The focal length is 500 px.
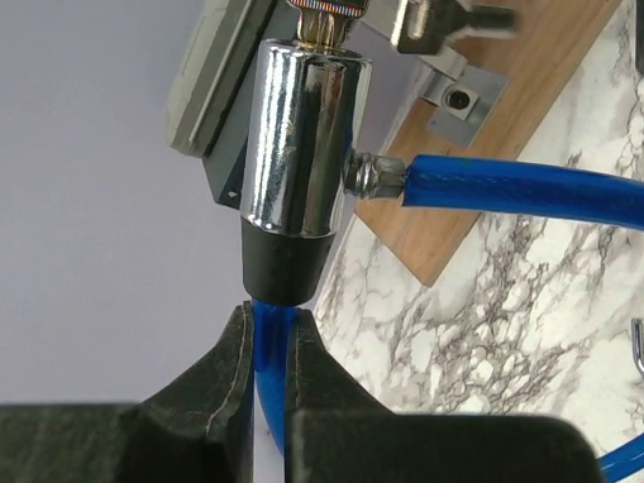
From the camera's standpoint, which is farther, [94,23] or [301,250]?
[94,23]

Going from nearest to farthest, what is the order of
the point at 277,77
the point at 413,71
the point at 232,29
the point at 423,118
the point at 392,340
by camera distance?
the point at 277,77
the point at 232,29
the point at 392,340
the point at 423,118
the point at 413,71

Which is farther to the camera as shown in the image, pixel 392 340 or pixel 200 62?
pixel 392 340

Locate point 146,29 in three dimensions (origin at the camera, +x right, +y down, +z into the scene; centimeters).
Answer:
(-22.1, -26.7, 61.7)

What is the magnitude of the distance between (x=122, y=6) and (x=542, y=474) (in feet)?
2.271

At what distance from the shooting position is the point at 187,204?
0.713 meters

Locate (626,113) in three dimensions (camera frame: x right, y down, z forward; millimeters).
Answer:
(304, -128, 508)

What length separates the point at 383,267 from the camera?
0.745m

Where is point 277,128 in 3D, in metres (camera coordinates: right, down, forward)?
(-0.009, -0.023, 0.103)

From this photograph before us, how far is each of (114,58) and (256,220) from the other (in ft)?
1.968

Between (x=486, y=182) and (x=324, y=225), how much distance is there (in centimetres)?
3.8

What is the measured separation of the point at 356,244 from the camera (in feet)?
2.679

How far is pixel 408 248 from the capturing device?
0.695 metres

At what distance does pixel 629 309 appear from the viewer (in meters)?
0.457

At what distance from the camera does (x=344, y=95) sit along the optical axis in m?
0.102

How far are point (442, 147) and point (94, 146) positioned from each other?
1.527 ft

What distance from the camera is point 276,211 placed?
0.361ft

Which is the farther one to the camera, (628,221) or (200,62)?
(200,62)

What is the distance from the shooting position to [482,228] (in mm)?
616

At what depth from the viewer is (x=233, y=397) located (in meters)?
0.079

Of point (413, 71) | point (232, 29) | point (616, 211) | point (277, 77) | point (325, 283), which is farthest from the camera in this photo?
point (325, 283)

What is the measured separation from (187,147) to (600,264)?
428 mm

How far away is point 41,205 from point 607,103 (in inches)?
26.68
